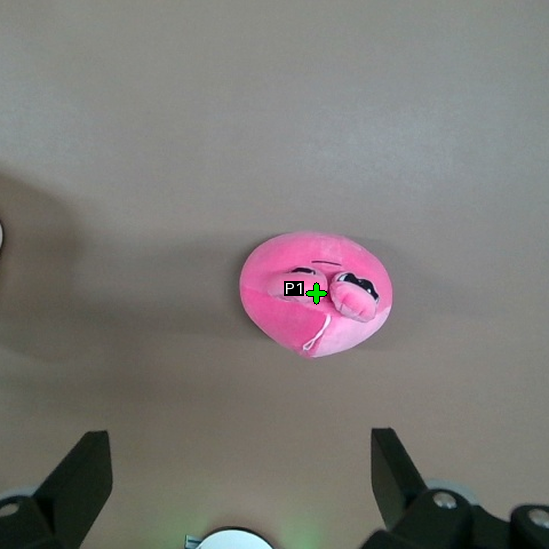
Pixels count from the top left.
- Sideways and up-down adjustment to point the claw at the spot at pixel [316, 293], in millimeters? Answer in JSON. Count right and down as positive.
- {"right_mm": 59, "down_mm": -11}
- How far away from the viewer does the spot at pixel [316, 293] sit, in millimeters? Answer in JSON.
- {"answer_mm": 439}
